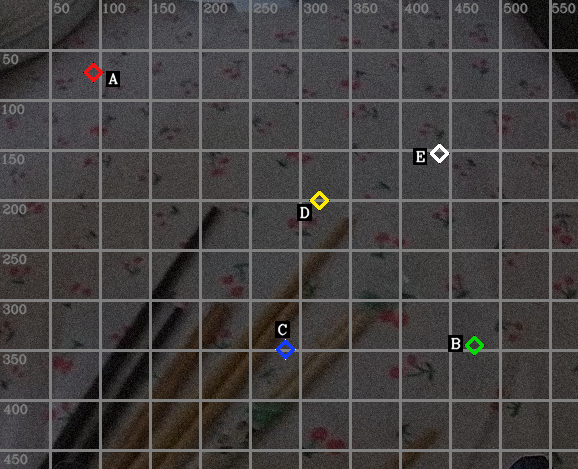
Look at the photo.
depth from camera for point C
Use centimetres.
27.1 cm.

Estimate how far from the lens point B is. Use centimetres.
Around 25.6 cm.

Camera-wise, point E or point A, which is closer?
Point E, it seems.

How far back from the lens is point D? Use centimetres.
Roughly 31.9 cm.

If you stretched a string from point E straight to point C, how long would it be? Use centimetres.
Approximately 13.2 cm.

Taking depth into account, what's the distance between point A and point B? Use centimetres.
About 30.8 cm.

